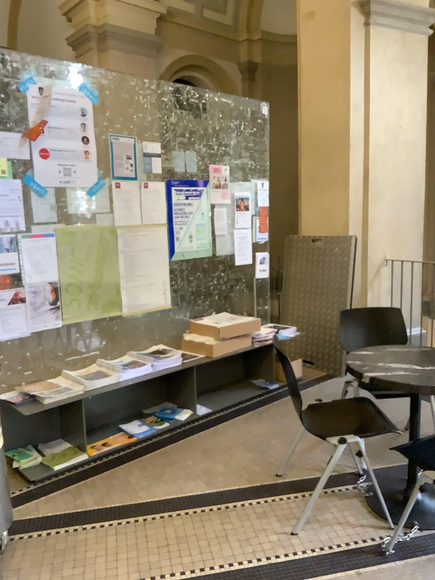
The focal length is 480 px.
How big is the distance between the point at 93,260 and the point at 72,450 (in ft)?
3.93

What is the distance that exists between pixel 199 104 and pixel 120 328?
1.80 metres

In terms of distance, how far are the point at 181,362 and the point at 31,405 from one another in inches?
40.2

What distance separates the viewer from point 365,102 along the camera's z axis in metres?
4.27

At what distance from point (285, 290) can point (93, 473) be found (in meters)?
2.71

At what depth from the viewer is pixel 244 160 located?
13.4ft

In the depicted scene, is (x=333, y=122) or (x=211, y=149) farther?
(x=333, y=122)

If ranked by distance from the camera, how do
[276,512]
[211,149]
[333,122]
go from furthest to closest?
[333,122] → [211,149] → [276,512]

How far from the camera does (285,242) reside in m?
4.81

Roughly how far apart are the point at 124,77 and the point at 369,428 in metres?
2.66

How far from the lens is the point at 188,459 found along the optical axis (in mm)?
2873

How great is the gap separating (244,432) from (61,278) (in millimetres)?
1554

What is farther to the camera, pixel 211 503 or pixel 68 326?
pixel 68 326

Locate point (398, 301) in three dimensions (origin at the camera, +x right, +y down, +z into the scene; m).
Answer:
(1.74, 0.13, 4.66)

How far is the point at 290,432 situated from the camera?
10.5 ft

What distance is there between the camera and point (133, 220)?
3359mm

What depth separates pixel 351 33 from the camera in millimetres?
4125

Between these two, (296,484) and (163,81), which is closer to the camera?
(296,484)

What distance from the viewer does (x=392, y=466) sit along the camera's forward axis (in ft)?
8.28

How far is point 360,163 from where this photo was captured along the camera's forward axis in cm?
432

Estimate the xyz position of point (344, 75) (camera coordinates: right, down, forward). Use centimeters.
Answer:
(109, -185, 419)

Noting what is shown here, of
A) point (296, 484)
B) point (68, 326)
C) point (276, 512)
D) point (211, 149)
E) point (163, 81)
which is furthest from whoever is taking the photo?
point (211, 149)

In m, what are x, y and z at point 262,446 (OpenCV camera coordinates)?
(0.28, 0.98, 3.01)
